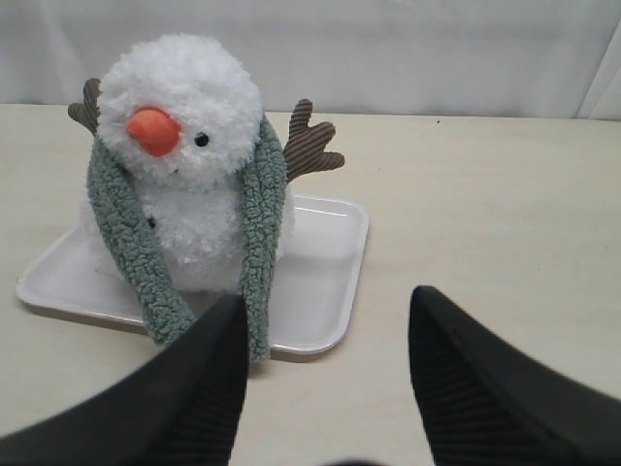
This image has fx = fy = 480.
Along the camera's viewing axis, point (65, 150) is 59.1 centimetres out.
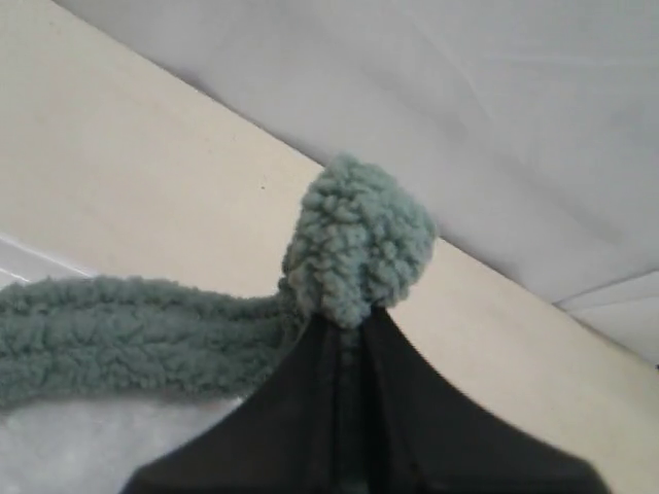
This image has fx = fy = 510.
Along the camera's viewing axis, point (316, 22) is 40.7 centimetres out.
